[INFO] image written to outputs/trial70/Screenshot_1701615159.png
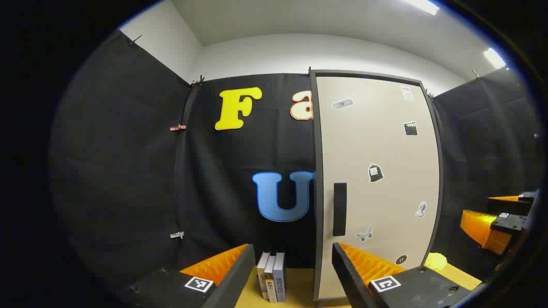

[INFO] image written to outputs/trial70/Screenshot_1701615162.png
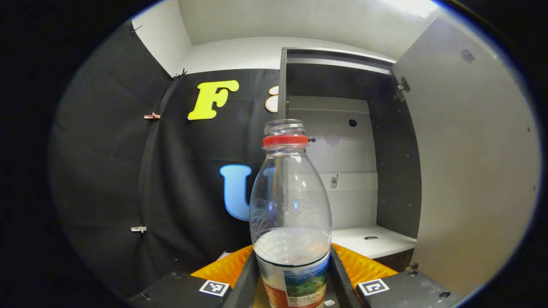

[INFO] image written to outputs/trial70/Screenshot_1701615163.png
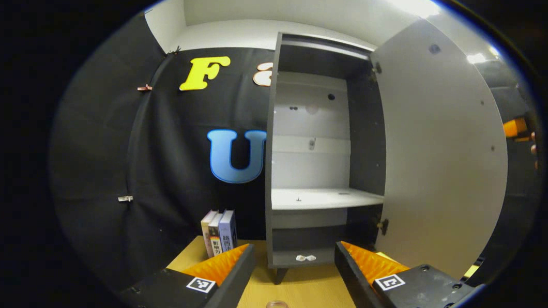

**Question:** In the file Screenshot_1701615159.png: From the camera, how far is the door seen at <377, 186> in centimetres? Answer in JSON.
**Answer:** {"value_cm": 33.2}

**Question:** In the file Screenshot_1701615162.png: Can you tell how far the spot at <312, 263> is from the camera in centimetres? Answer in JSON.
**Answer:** {"value_cm": 8.3}

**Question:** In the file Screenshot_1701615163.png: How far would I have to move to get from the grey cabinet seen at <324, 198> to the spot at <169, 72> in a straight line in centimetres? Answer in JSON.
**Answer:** {"value_cm": 120.4}

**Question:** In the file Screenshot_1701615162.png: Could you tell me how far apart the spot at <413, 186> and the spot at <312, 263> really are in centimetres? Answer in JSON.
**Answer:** {"value_cm": 42.8}

